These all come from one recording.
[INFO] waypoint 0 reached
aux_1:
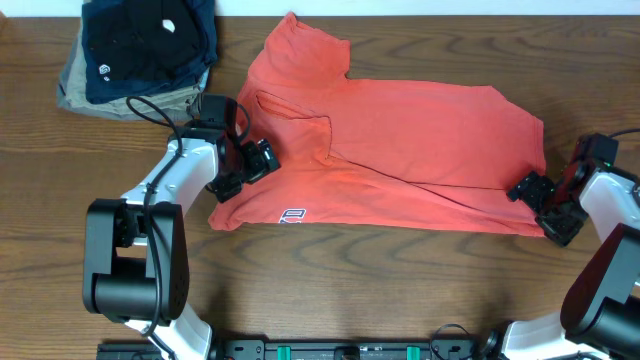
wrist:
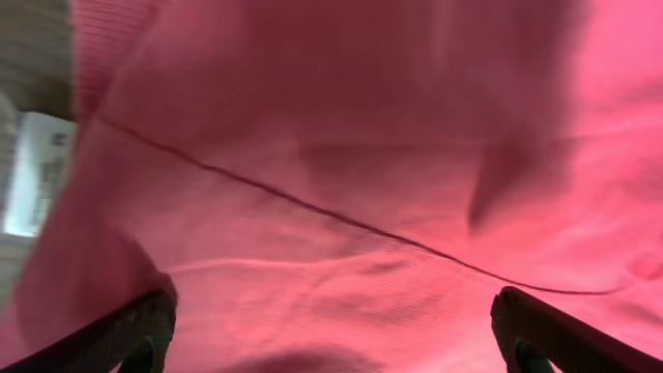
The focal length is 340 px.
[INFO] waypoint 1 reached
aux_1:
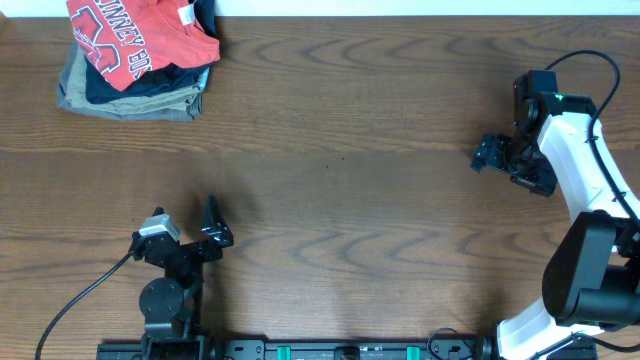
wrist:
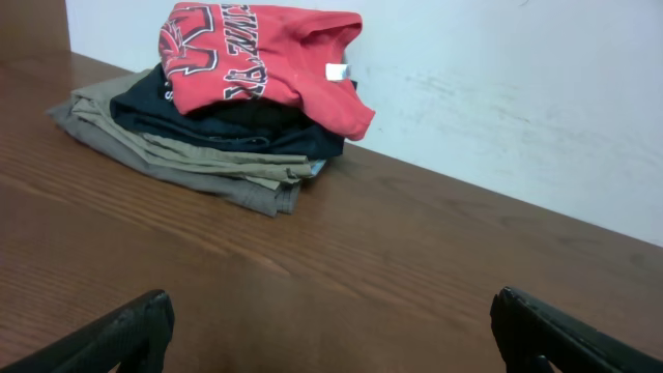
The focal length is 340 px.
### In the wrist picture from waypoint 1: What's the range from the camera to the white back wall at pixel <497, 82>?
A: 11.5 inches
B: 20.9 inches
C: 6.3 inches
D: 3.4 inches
B

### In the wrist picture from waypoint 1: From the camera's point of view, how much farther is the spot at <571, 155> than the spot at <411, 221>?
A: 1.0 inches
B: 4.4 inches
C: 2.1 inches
B

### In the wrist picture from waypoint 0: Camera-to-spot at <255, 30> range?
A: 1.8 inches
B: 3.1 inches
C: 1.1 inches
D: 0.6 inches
B

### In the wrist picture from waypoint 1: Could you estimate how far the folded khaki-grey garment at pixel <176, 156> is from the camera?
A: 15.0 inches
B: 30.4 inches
A

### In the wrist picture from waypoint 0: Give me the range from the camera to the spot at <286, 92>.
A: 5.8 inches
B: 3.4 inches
B

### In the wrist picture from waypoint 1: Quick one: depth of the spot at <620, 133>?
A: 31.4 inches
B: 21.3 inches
B

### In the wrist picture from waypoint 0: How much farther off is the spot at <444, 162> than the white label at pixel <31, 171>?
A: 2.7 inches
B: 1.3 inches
B

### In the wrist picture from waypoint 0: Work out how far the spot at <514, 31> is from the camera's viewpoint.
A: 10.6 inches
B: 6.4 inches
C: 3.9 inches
C

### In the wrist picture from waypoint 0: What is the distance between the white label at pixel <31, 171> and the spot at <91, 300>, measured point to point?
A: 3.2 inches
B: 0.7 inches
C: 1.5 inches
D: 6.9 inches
C

